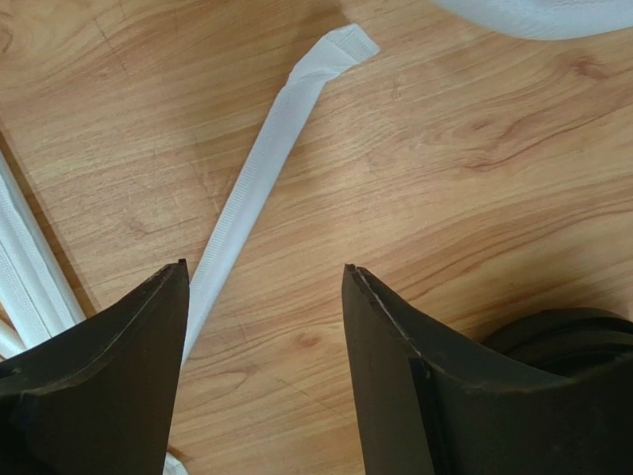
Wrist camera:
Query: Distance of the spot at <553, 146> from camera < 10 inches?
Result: yes
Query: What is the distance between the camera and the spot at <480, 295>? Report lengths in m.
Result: about 0.22 metres
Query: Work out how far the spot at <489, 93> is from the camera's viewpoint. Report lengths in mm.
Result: about 176 millimetres
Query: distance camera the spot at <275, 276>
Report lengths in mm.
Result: about 199 millimetres
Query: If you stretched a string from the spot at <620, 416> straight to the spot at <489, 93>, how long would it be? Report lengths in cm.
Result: about 15 centimetres
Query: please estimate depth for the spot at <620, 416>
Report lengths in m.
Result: about 0.04 metres
